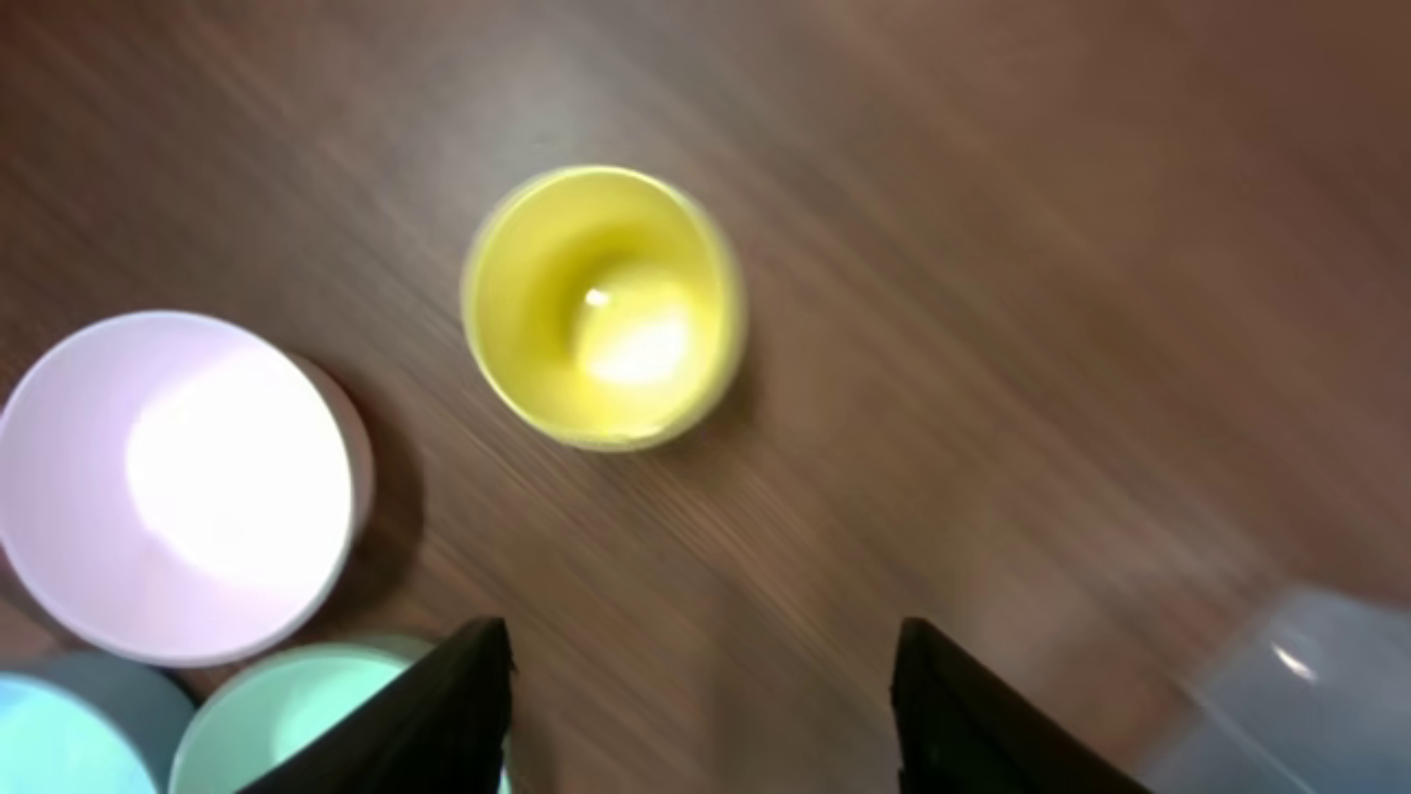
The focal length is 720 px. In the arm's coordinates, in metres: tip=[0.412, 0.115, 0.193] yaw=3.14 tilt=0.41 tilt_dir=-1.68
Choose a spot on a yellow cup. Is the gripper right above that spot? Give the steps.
Yellow cup: at (600, 287)
Where the gripper would land: (681, 459)
Offset right in the picture ≈ -0.033 m
Offset up in the picture ≈ 0.070 m
Picture right, in the arm's axes = (cos(yaw), sin(yaw)) = (cos(3.14), sin(3.14)) = (-1.000, 0.002)
Picture up, in the arm's axes = (-sin(yaw), cos(yaw)) = (-0.002, -1.000)
Move = offset right × picture right + offset up × picture up = -0.033 × (-1.000, 0.002) + 0.070 × (-0.002, -1.000) = (0.033, -0.070) m
New position = tip + move = (0.412, 0.115) + (0.033, -0.070) = (0.445, 0.045) m
Length of the move = √(0.033² + (-0.070)²) = 0.077 m
Lined up (within 0.02 m)? 0.077 ≥ 0.02, so no
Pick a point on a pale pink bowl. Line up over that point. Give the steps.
Pale pink bowl: at (188, 455)
Where the gripper would land: (681, 459)
Offset right in the picture ≈ -0.198 m
Offset up in the picture ≈ 0.001 m
Picture right, in the arm's axes = (cos(yaw), sin(yaw)) = (cos(3.14), sin(3.14)) = (-1.000, 0.002)
Picture up, in the arm's axes = (-sin(yaw), cos(yaw)) = (-0.002, -1.000)
Move = offset right × picture right + offset up × picture up = -0.198 × (-1.000, 0.002) + 0.001 × (-0.002, -1.000) = (0.198, -0.001) m
New position = tip + move = (0.412, 0.115) + (0.198, -0.001) = (0.610, 0.114) m
Length of the move = √(0.198² + (-0.001)²) = 0.198 m
Already lined up (within 0.02 m)? 0.198 ≥ 0.02, so no
